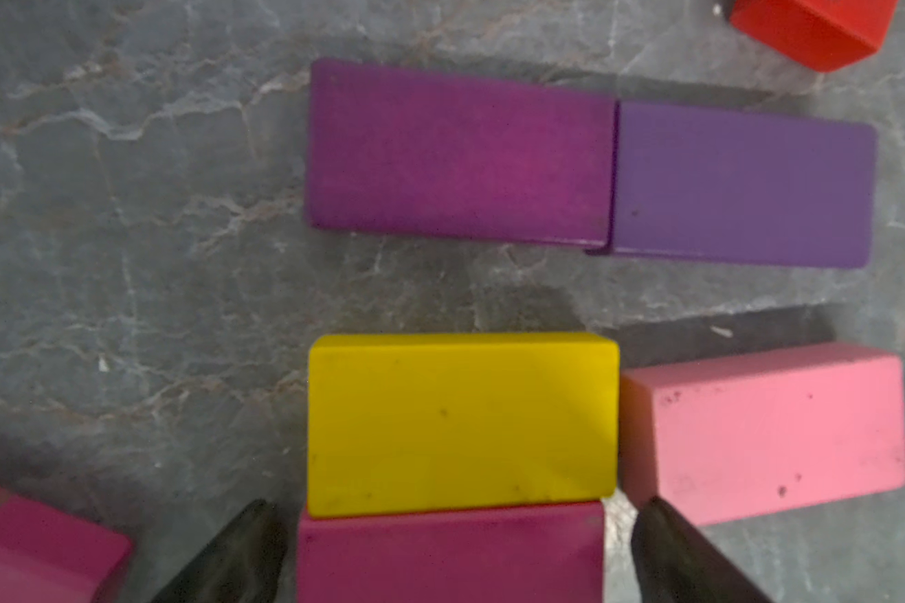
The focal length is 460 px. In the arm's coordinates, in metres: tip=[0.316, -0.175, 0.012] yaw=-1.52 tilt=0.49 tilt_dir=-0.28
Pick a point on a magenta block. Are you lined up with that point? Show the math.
Magenta block: at (449, 584)
Spot straight below the gripper: (453, 519)
Offset right in the image: about -0.002 m
Offset up in the image: about -0.008 m
Image right, in the arm's axes = (cos(yaw), sin(yaw)) = (cos(-1.52), sin(-1.52)) = (0.051, -0.999)
Image up, in the arm's axes = (-sin(yaw), cos(yaw)) = (0.999, 0.051)
Move = offset right * image right + offset up * image up = -0.002 * (0.051, -0.999) + (-0.008) * (0.999, 0.051) = (-0.008, 0.002) m
Target = tip + move = (0.316, -0.175) + (-0.008, 0.002) = (0.308, -0.173) m
Length of the move = sqrt((-0.008)^2 + 0.002^2) = 0.008 m
Lined up (within 0.02 m)? 0.008 < 0.02, so yes
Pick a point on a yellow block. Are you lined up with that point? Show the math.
Yellow block: at (462, 422)
Spot straight below the gripper: (453, 519)
Offset right in the image: about 0.000 m
Offset up in the image: about 0.021 m
Image right, in the arm's axes = (cos(yaw), sin(yaw)) = (cos(-1.52), sin(-1.52)) = (0.051, -0.999)
Image up, in the arm's axes = (-sin(yaw), cos(yaw)) = (0.999, 0.051)
Move = offset right * image right + offset up * image up = 0.000 * (0.051, -0.999) + 0.021 * (0.999, 0.051) = (0.021, 0.001) m
Target = tip + move = (0.316, -0.175) + (0.021, 0.001) = (0.337, -0.174) m
Length of the move = sqrt(0.021^2 + 0.001^2) = 0.021 m
Lined up (within 0.02 m)? 0.021 >= 0.02, so no
